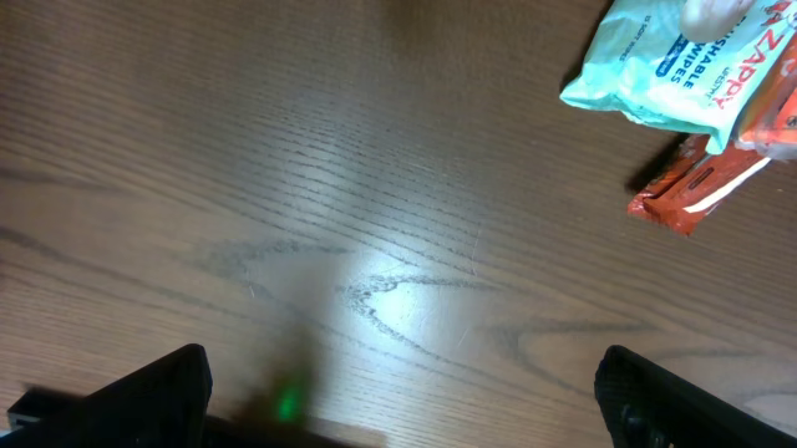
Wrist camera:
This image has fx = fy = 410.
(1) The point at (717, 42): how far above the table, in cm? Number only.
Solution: 3.4
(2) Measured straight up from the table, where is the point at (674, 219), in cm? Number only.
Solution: 1.6
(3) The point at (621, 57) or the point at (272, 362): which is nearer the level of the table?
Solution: point at (272, 362)
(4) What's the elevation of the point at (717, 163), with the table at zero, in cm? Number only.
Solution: 2.3
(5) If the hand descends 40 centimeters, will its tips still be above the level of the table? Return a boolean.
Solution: false
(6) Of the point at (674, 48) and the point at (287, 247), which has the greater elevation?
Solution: point at (674, 48)
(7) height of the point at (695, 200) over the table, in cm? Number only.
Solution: 2.0
